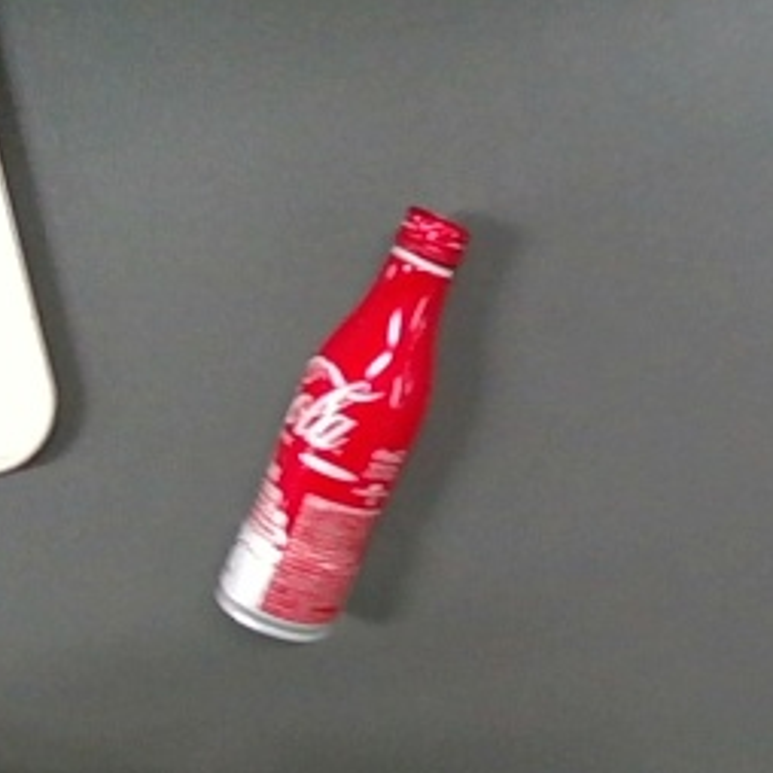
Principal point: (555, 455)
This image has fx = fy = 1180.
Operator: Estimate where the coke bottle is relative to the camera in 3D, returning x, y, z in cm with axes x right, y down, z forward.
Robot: (-8.1, -1.6, 47.0)
